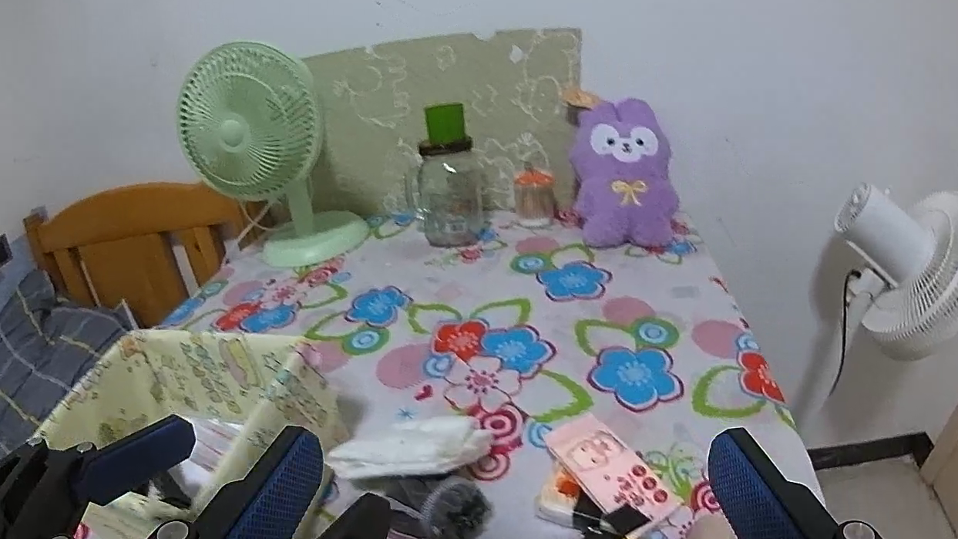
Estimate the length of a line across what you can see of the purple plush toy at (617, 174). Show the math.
Actual size ≈ 11.9 cm
Edges: (579, 179), (668, 169)
Size in pixels = √((668 − 579)² + (179 − 169)²) = 90 px
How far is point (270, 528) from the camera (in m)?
0.079
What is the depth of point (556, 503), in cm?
26.1
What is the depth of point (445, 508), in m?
0.245
